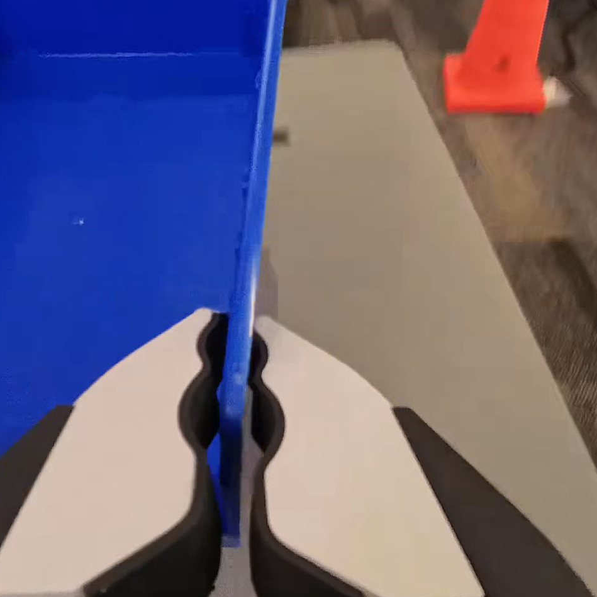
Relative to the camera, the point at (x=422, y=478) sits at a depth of 8.0 cm.
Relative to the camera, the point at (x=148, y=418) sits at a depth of 8.5 cm.
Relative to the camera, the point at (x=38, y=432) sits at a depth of 8.0 cm.
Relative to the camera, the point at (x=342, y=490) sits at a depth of 7.6 cm.
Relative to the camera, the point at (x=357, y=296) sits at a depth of 36.0 cm.
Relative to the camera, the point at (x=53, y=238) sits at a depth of 24.4 cm.
